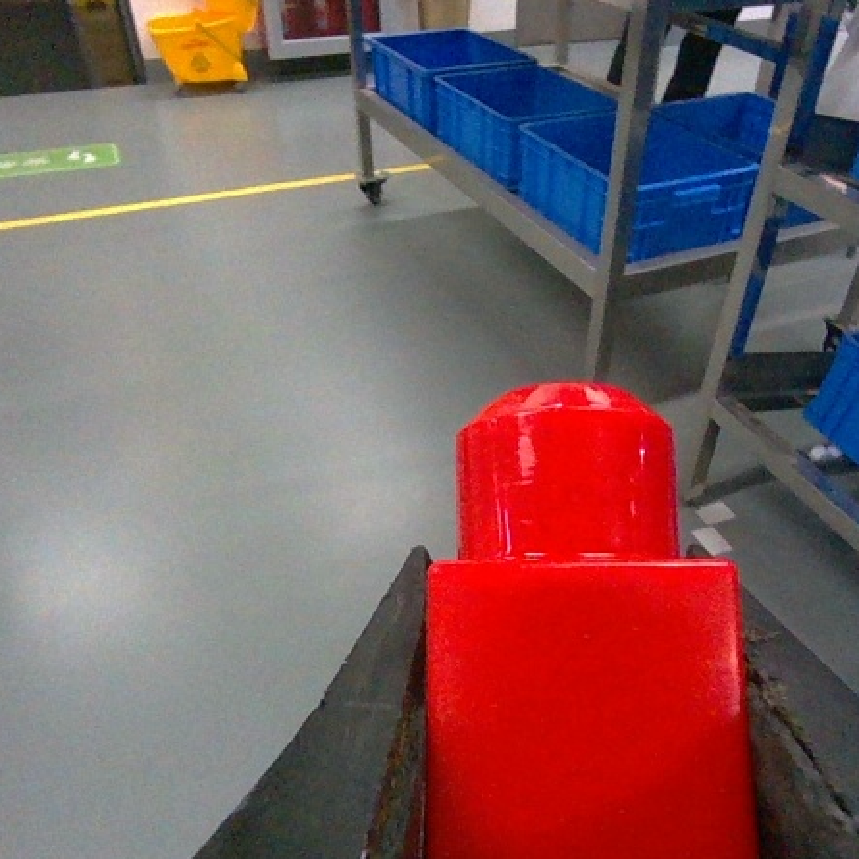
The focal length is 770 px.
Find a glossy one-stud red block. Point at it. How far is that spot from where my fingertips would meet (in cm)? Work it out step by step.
Where the fingertips would meet: pixel (528, 639), depth ≈ 10.1 cm
Glossy one-stud red block: pixel (592, 771), depth ≈ 7.2 cm
Ahead = object depth − fingertip depth = 7.2 − 10.1 = -2.9 cm
Right of the fingertips ≈ 0.3 cm
Down from the fingertips ≈ 0.6 cm
Straight-line distance = √(ahead² + right² + down²) = √((-2.9)² + 0.3² + 0.6²) = 3.0 cm
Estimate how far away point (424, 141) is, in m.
2.117
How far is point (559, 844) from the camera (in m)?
0.071
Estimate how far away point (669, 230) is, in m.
1.503
